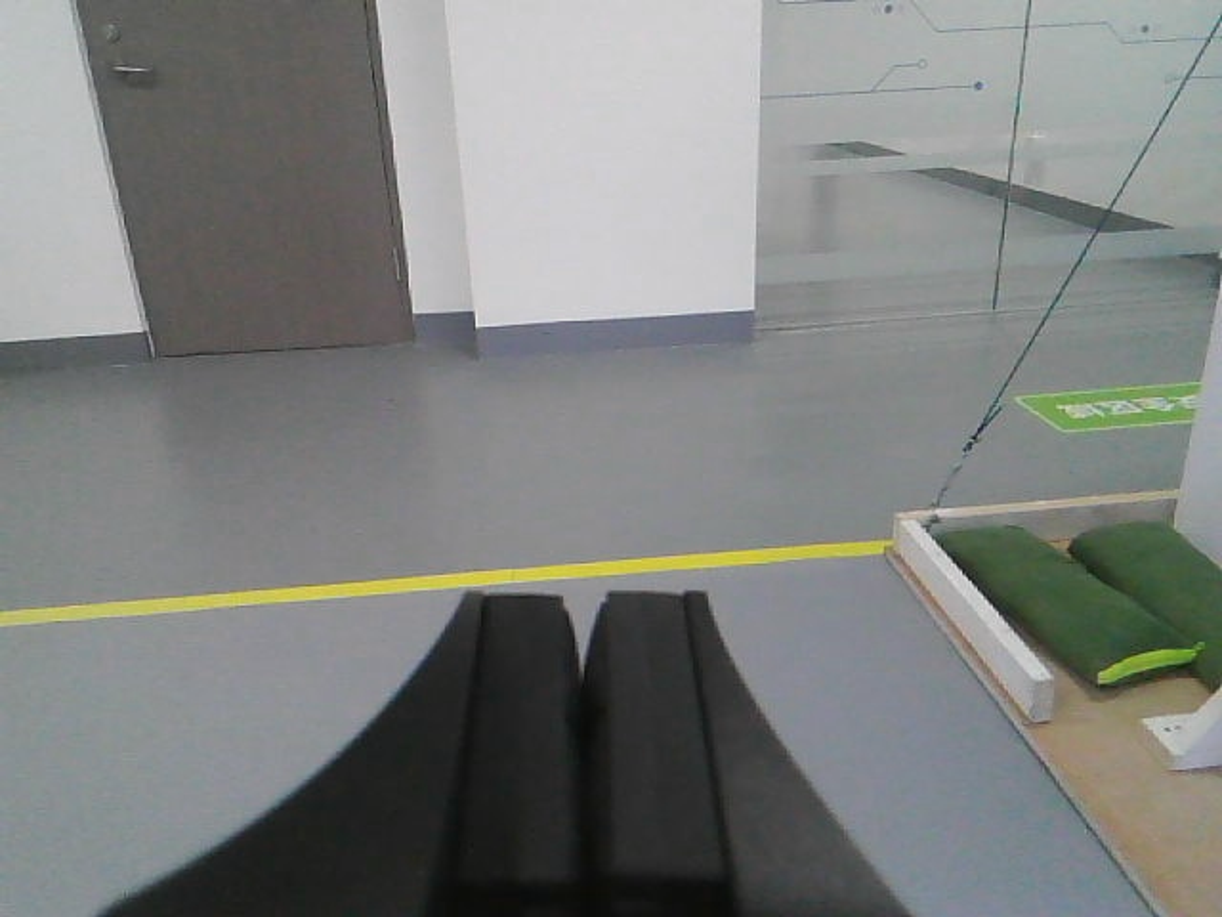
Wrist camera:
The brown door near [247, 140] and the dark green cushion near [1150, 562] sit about 279.4 cm from each other.
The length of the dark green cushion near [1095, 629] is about 40.4 cm.
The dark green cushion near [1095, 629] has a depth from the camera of 146.3 cm.
